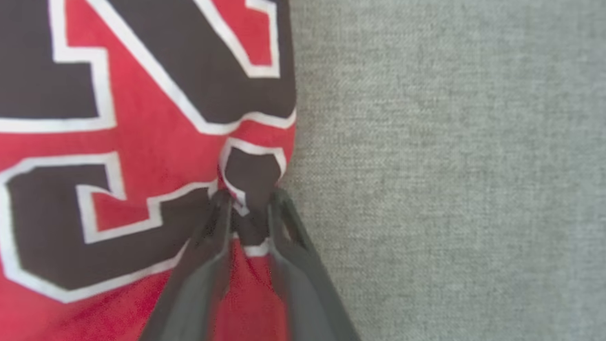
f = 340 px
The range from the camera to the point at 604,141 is 11cm.
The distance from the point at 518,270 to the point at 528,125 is 4cm.
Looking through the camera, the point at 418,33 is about 10cm away.
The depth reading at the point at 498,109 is 10cm.
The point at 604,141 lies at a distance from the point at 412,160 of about 6cm.
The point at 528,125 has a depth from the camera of 10cm.
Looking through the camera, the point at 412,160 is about 10cm away.
